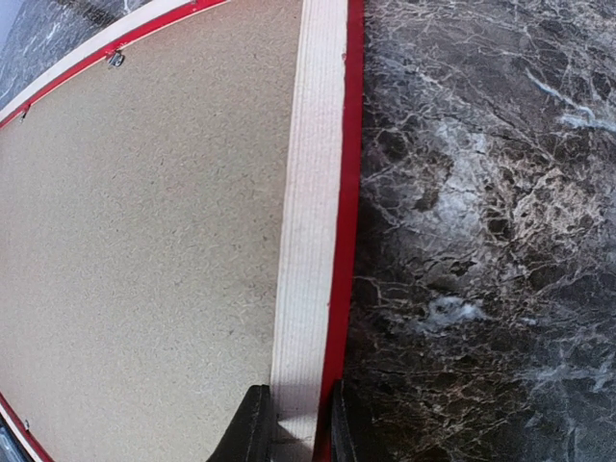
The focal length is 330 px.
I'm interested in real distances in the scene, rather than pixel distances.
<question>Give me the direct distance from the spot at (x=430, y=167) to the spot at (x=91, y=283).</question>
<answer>160 millimeters</answer>
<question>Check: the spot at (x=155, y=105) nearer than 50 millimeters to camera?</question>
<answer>No</answer>
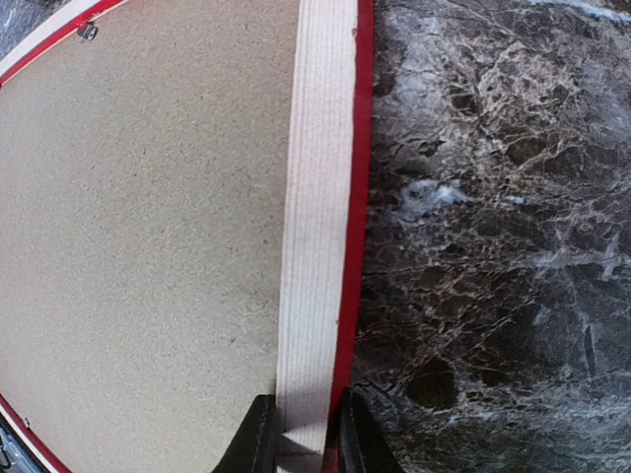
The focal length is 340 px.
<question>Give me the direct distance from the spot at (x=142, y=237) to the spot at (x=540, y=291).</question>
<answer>132 millimeters</answer>
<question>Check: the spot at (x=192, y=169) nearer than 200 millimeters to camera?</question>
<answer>Yes</answer>
